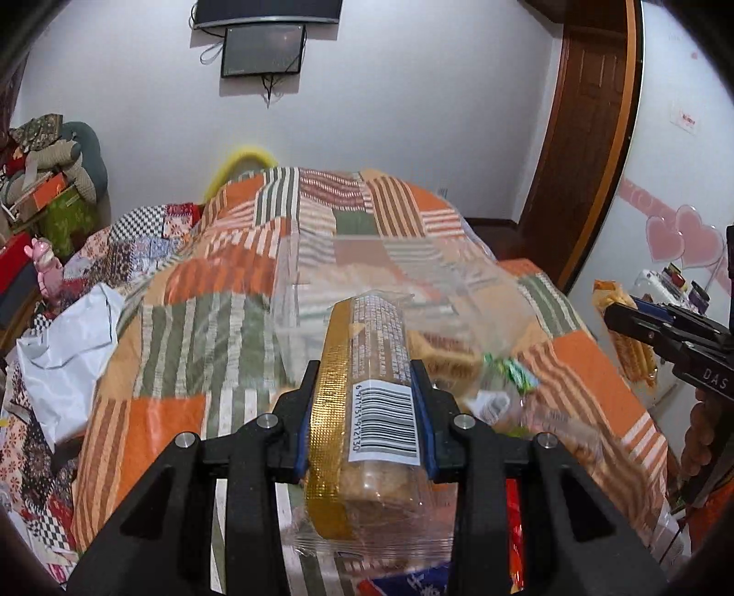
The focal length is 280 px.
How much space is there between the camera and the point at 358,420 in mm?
84

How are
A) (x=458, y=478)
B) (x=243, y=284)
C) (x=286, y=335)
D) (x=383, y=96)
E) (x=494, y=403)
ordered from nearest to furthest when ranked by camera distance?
(x=458, y=478), (x=494, y=403), (x=286, y=335), (x=243, y=284), (x=383, y=96)

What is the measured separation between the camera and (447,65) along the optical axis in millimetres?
1222

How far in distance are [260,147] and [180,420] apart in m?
1.443

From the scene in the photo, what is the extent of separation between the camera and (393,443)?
0.251ft

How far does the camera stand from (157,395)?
0.219 meters

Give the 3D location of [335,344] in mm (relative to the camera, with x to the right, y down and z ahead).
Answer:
(-14, 21, 117)

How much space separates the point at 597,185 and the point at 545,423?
6.637 feet

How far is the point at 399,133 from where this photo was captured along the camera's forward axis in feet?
4.814

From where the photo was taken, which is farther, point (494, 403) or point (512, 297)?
point (512, 297)

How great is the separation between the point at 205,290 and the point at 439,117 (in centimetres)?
172.3

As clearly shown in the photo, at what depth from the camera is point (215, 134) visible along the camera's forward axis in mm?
1116

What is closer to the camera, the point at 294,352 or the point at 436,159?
the point at 294,352

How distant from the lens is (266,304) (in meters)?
0.312

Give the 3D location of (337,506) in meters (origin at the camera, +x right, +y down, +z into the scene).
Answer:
(-0.009, 0.062, 0.065)

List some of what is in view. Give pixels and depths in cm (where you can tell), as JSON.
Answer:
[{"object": "clear-wrapped biscuit pack", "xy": [367, 330]}, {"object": "white bag", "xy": [69, 349]}, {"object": "patchwork quilt", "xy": [184, 330], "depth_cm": 27.1}, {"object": "wooden door", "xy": [578, 138], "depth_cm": 136.4}]

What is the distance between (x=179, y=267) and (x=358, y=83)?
1411 millimetres

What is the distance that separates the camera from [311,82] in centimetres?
111.6
